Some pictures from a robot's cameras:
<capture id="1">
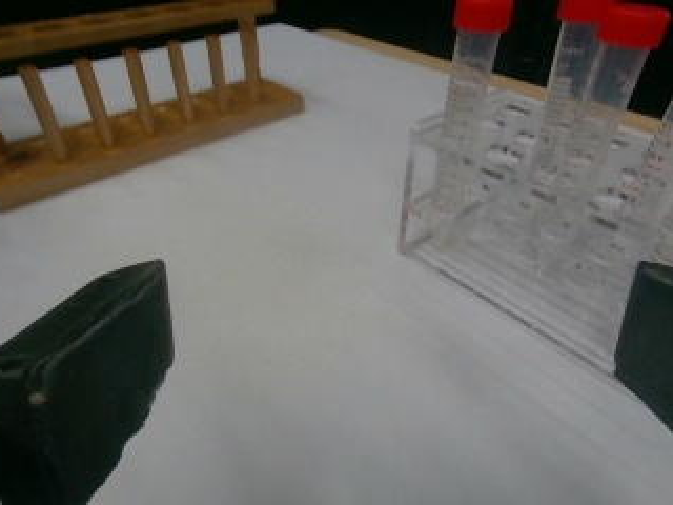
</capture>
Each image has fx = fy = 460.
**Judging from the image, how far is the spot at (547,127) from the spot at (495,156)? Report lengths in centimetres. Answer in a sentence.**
A straight line from the spot at (547,127) to the spot at (495,156) would be 4.1 centimeters long.

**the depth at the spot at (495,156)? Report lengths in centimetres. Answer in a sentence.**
The spot at (495,156) sits 19.4 centimeters from the camera.

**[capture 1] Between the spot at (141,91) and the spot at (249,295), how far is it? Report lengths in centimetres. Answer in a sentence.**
Measured in 3D, the distance from the spot at (249,295) to the spot at (141,91) is 17.9 centimeters.

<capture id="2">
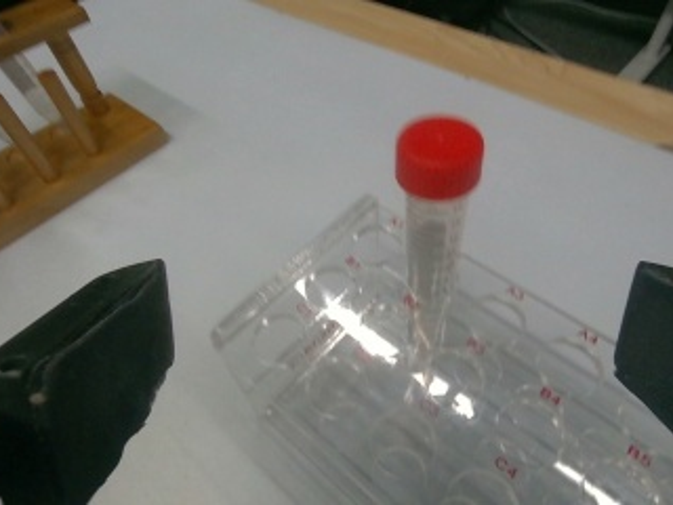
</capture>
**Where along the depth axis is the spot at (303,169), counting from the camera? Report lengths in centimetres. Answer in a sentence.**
From where the picture was taken, the spot at (303,169) is about 29.4 centimeters away.

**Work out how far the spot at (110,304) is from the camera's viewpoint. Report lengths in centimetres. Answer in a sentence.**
The distance from the camera to the spot at (110,304) comes out to 7.0 centimeters.

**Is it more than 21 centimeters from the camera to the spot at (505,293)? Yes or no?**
no

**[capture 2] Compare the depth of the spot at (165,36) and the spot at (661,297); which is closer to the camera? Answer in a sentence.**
For the spot at (165,36) versus the spot at (661,297), closer to the camera is the spot at (661,297).

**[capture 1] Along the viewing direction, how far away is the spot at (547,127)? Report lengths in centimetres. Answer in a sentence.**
The camera sees the spot at (547,127) at a depth of 21.3 centimeters.

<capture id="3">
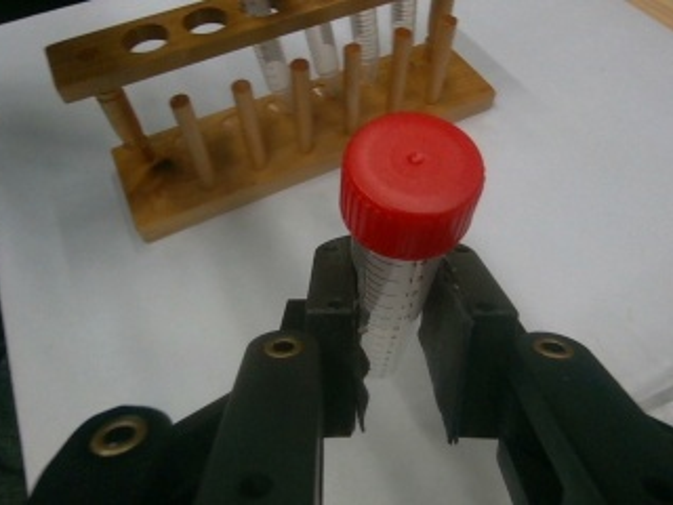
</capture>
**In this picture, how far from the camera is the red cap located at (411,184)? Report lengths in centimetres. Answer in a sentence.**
In camera coordinates, the red cap located at (411,184) has a depth of 5.8 centimeters.

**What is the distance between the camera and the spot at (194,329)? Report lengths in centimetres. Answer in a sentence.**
From where the picture was taken, the spot at (194,329) is about 23.0 centimeters away.

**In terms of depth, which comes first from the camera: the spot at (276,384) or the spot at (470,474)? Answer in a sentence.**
Out of the spot at (276,384) and the spot at (470,474), closest to the camera is the spot at (276,384).

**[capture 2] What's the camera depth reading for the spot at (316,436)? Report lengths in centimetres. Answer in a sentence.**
Along the camera's viewing axis, the spot at (316,436) is 19.1 centimeters out.

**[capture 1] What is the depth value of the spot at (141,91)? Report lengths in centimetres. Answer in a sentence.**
The z-distance from the camera to the spot at (141,91) is 31.1 centimeters.

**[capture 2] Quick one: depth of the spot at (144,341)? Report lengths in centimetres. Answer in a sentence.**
The spot at (144,341) lies at roughly 7.5 centimeters from the camera.

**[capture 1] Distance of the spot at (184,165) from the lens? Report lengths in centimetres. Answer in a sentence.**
Relative to the camera, the spot at (184,165) sits at a depth of 33.1 centimeters.

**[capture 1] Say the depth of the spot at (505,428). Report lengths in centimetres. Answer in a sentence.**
In camera coordinates, the spot at (505,428) has a depth of 17.1 centimeters.

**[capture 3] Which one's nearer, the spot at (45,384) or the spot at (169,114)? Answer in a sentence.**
Between the spot at (169,114) and the spot at (45,384), the nearer to the camera turns out to be the spot at (45,384).

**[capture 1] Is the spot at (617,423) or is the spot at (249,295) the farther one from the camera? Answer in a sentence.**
Looking at the spot at (617,423) and the spot at (249,295), the one further back is the spot at (249,295).

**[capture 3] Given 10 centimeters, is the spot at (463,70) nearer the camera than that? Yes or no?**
no

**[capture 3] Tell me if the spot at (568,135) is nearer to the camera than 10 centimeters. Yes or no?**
no

